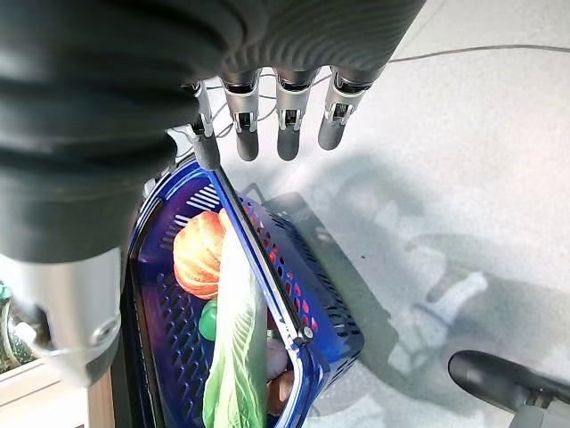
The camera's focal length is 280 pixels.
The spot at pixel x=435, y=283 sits 0.553 m from the camera.
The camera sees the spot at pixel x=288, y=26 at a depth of 0.062 m.
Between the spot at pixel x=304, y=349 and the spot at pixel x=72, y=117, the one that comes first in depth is the spot at pixel x=72, y=117.
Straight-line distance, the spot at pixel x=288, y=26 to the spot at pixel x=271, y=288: 0.282 m.
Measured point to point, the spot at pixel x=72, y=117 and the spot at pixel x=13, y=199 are 0.016 m apart.
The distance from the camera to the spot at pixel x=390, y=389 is 0.557 m.
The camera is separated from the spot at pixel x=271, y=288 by 0.320 m.
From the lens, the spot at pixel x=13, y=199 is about 0.045 m away.
